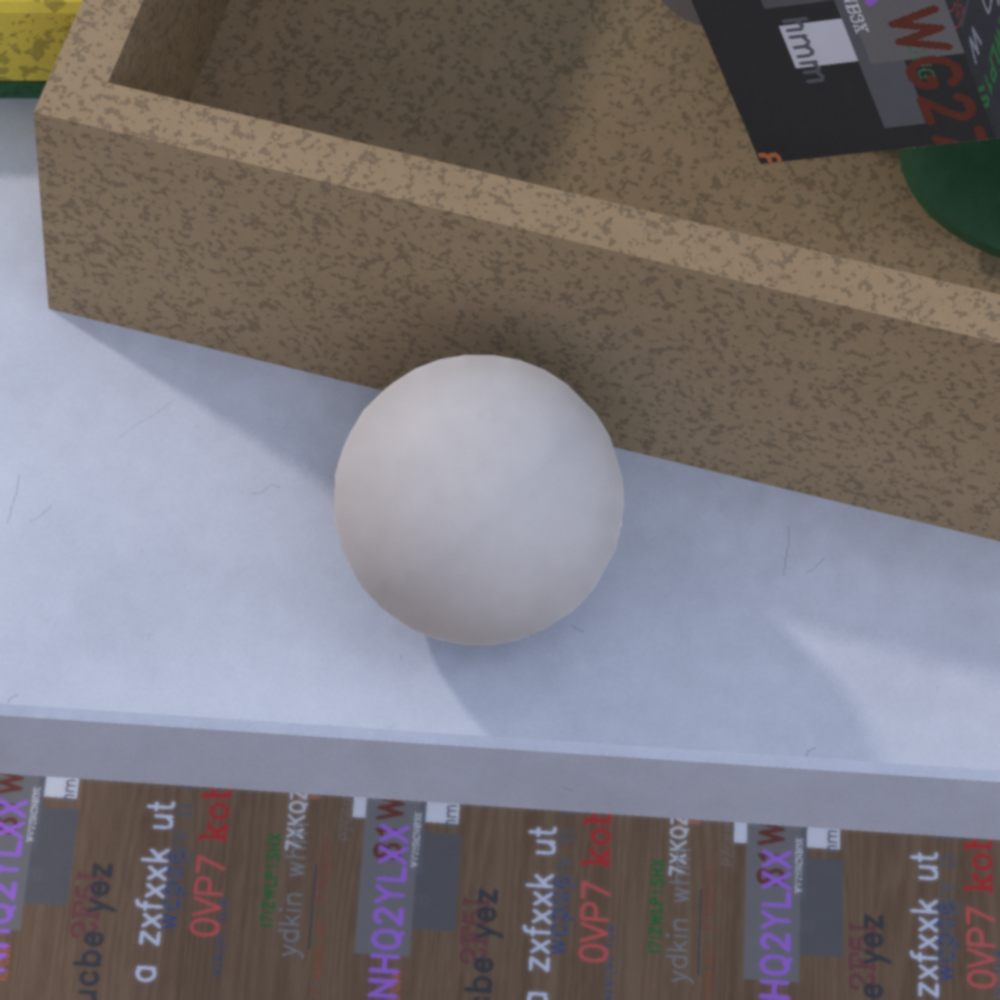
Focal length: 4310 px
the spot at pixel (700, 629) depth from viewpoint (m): 1.013
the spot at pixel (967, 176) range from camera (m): 1.079
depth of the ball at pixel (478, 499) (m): 0.957
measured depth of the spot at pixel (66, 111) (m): 0.998
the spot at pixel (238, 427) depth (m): 1.041
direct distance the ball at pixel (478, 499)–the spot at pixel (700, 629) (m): 0.082
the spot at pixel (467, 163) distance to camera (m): 1.087
